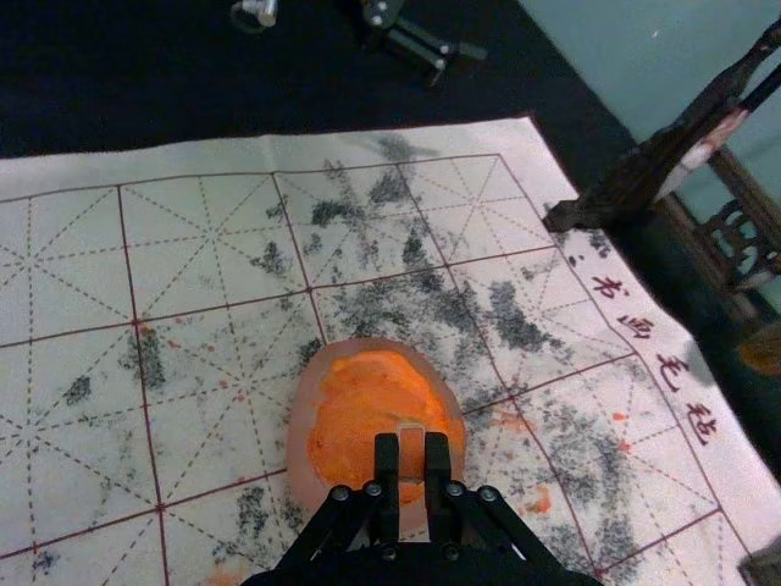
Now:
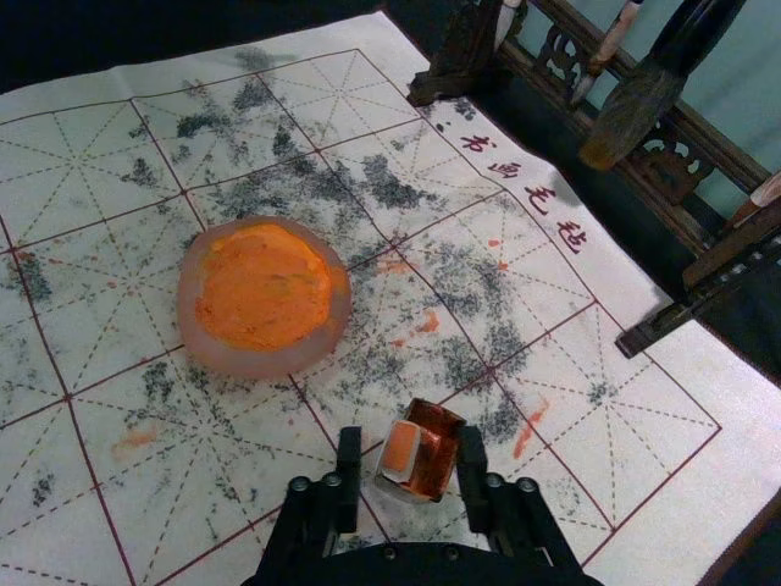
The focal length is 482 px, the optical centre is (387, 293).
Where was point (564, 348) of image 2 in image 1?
[680, 563]
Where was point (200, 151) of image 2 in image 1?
[331, 245]
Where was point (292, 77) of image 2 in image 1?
[431, 175]
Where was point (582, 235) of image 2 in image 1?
[712, 423]
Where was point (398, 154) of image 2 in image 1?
[527, 285]
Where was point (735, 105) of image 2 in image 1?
out of view
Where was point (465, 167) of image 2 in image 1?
[594, 314]
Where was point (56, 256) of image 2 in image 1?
[175, 339]
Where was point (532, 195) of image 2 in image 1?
[664, 365]
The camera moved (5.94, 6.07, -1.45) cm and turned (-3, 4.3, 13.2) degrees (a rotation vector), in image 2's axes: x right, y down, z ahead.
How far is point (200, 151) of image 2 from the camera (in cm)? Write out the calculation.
Same point in image 1: (331, 245)
Lens distortion: small
Without the rotation = (331, 245) rotated by (3, -4.3, -13.2) degrees = (281, 237)
Parallax in y = 237 - 151 = 86 px
Pixels from centre = 237 - 293 = -56 px
Depth = (focal length * move down - pixels from centre * move ahead) / parallax = (482 * 6.07 - (-56) * (-1.45)) / 86 = (2925.74 - 81.2) / 86 = 2844.54 / 86 = 33.1 cm
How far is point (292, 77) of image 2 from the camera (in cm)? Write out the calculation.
Same point in image 1: (431, 175)
Lens distortion: small
Without the rotation = (431, 175) rotated by (3, -4.3, -13.2) degrees = (364, 145)
Parallax in x = 364 - 292 = 72 px
Pixels from centre = 364 - 387 = -23 px
Depth = (focal length * move right - pixels from centre * move ahead) / parallax = (482 * 5.94 - (-23) * (-1.45)) / 72 = (2863.08 - 33.35) / 72 = 2829.73 / 72 = 39.3 cm
